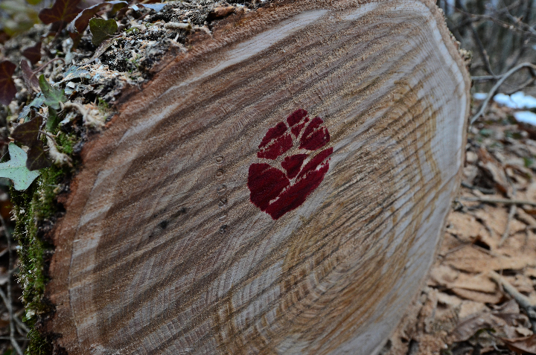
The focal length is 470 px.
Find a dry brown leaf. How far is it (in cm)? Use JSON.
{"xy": [479, 295], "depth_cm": 75.6}
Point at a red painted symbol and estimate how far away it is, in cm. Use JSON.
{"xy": [292, 172], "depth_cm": 47.3}
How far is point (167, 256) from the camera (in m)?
0.431
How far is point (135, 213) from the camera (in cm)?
40.9
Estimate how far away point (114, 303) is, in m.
0.422
